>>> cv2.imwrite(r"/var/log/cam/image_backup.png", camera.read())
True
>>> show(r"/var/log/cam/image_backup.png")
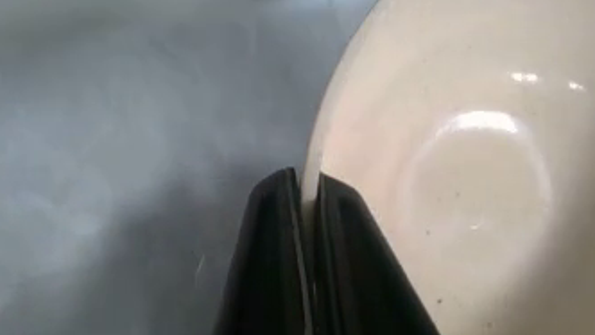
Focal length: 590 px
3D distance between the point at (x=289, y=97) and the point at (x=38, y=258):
13.5 in
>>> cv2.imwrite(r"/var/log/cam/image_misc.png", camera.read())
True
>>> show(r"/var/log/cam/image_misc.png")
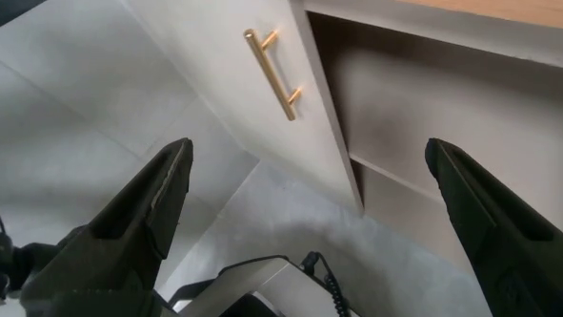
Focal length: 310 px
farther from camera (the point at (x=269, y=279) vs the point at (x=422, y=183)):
the point at (x=269, y=279)
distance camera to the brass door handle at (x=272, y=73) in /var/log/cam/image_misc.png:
14.8 in
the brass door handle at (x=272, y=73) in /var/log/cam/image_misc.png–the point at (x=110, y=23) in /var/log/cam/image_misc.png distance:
15.1 in
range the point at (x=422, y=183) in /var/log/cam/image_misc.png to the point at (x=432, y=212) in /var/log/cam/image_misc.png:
10.8 in
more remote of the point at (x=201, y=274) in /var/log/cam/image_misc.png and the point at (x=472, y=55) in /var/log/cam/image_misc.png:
the point at (x=201, y=274) in /var/log/cam/image_misc.png
